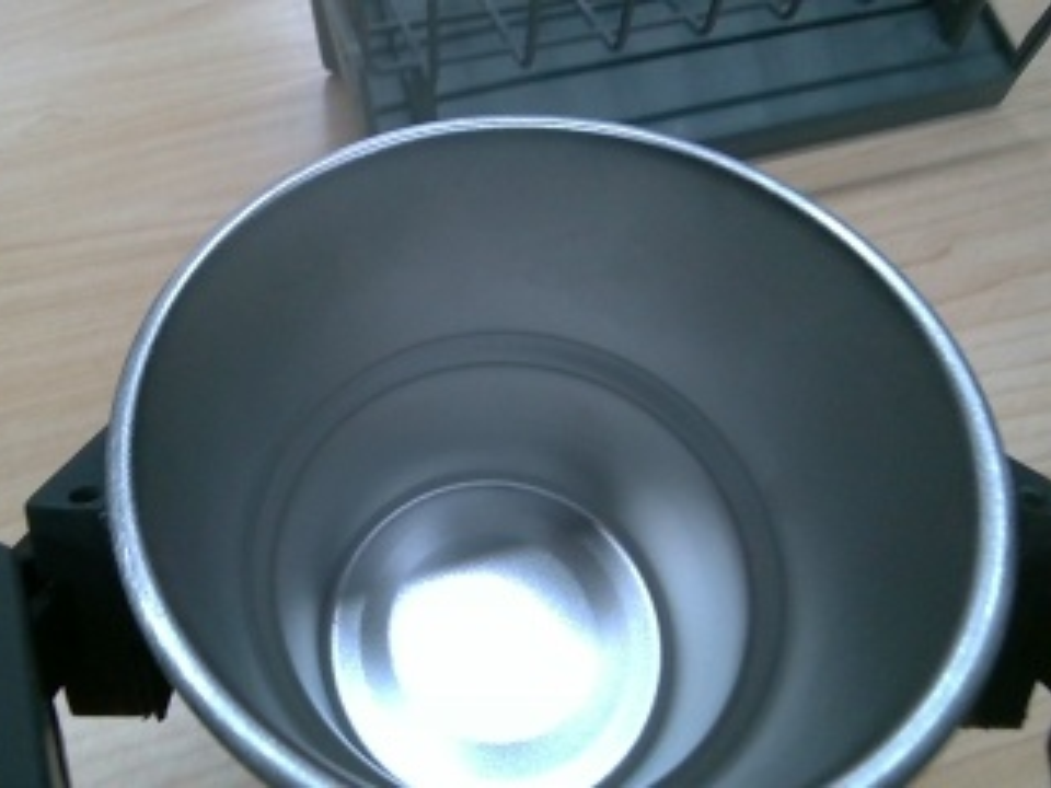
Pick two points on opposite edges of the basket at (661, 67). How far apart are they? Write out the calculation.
Real size ≈ 23.1 cm
Opposite edges: (346, 78), (1016, 78)
Size in pixels = 1016 - 346 = 670 px
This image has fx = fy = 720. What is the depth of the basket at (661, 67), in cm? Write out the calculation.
Distance from the camera = focal length × real size / size in pixels = 720 × 23.1 / 670 = 24.8 cm
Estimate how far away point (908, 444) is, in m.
0.064
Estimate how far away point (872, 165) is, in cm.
24.1
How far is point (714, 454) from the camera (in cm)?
9.1
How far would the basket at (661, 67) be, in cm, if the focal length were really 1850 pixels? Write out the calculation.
Distance from the camera = focal length × real size / size in pixels = 1850 × 23.1 / 670 = 63.8 cm
